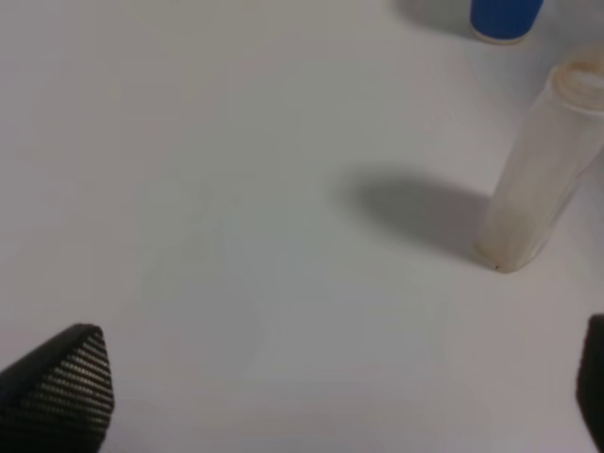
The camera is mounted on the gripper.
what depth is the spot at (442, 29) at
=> That's 55.5 cm.
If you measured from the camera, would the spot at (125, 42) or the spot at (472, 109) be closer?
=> the spot at (472, 109)
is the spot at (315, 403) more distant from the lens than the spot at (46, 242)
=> No.
